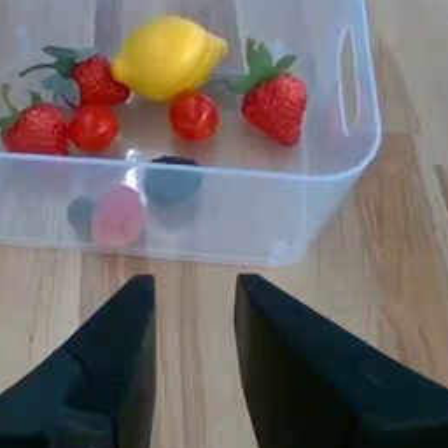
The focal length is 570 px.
What's the yellow lemon at (x=170, y=53)'s width, in millimetres?
44 mm
Say the depth of the yellow lemon at (x=170, y=53). [millimetres]
276 mm
